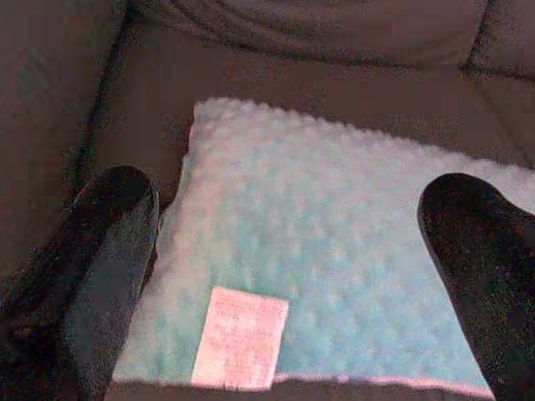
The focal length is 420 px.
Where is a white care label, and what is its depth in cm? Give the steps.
Position in the image: (244, 326)
Opposite edges: (230, 388), (251, 293)
Size in pixels = sqrt((251 - 230)**2 + (388 - 293)**2) = 97 px
True size ~ 5.7 cm
Depth = focal length * true size / size in pixels = 420 * 5.7 / 97 = 24.7 cm
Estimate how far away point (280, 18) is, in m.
0.516
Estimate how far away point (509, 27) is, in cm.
62.9
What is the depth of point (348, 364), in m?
0.270
